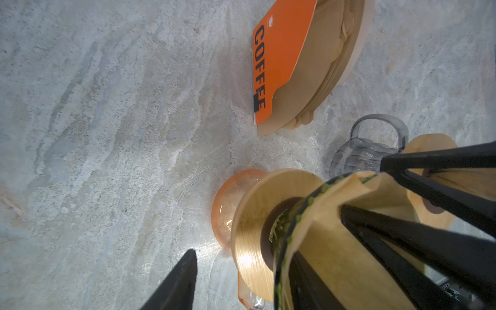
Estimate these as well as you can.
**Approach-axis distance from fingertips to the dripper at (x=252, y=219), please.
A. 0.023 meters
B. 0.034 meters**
B

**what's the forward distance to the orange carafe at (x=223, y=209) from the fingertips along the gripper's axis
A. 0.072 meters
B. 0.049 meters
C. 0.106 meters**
C

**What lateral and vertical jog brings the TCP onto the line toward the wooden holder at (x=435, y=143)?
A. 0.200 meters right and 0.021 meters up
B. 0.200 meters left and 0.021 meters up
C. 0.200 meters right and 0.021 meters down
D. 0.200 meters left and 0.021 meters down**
A

